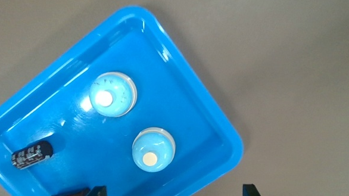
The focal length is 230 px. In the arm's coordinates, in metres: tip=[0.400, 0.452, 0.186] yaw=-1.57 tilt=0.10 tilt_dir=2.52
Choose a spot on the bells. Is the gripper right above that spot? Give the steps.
Bells: at (112, 94)
Where the gripper would land: (188, 121)
Gap right in the image ≈ -0.097 m
Gap up in the image ≈ 0.046 m
Image right, in the arm's axes = (cos(yaw), sin(yaw)) = (cos(-1.57), sin(-1.57)) = (0.001, -1.000)
Image up, in the arm's axes = (-sin(yaw), cos(yaw)) = (1.000, 0.001)
Move = gap right × image right + gap up × image up = -0.097 × (0.001, -1.000) + 0.046 × (1.000, 0.001) = (0.046, 0.097) m
Goal = tip + move = (0.400, 0.452) + (0.046, 0.097) = (0.446, 0.549) m
Length of the move = √(0.046² + 0.097²) = 0.107 m
Lined up (within 0.02 m)? 0.107 ≥ 0.02, so no
